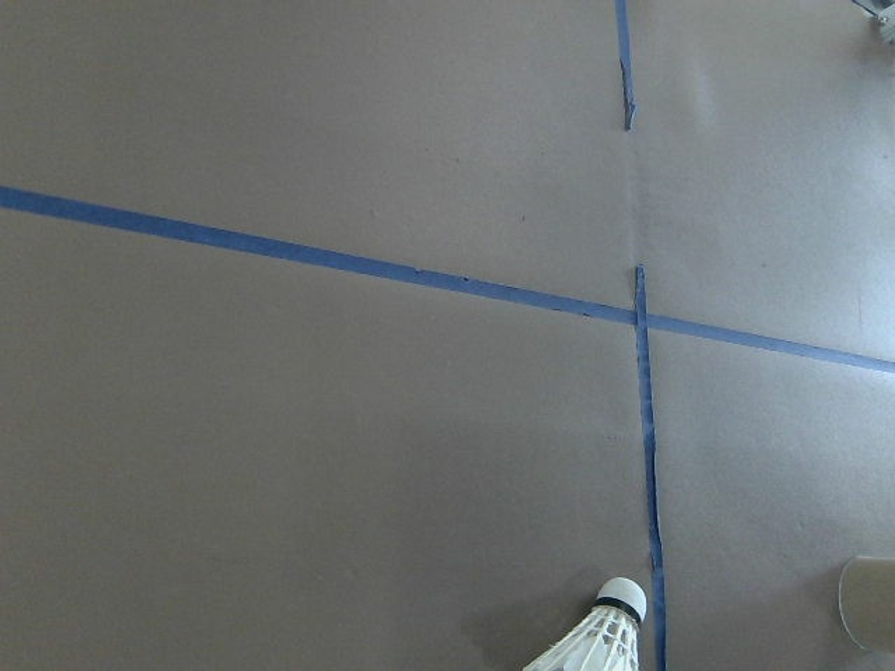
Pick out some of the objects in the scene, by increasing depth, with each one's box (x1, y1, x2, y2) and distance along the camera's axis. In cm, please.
1. white shuttlecock: [523, 577, 646, 671], 33.9 cm
2. white cylindrical object: [839, 556, 895, 653], 45.9 cm

